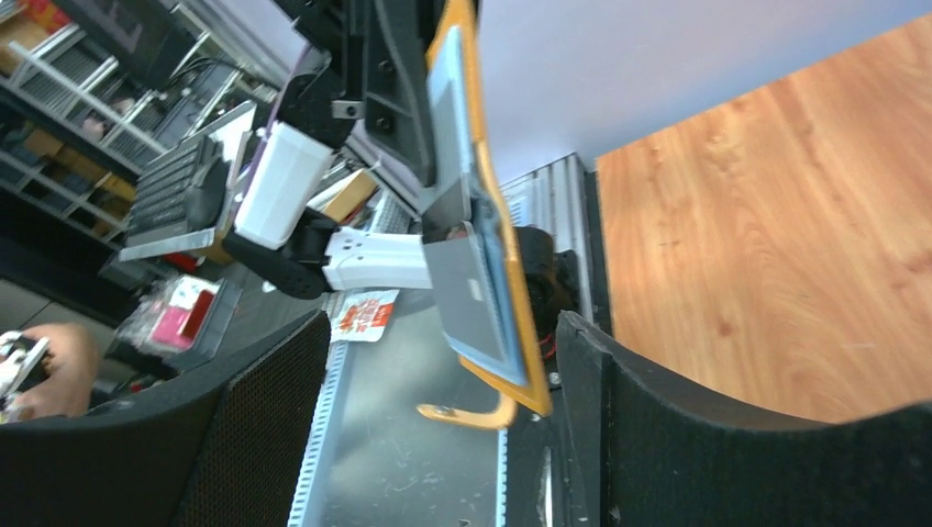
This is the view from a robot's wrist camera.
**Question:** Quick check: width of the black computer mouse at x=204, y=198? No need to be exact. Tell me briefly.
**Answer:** Around 49 millimetres across.

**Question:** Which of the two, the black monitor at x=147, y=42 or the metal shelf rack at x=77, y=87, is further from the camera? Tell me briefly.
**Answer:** It's the metal shelf rack.

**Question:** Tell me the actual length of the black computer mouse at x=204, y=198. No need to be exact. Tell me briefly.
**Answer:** close to 79 millimetres

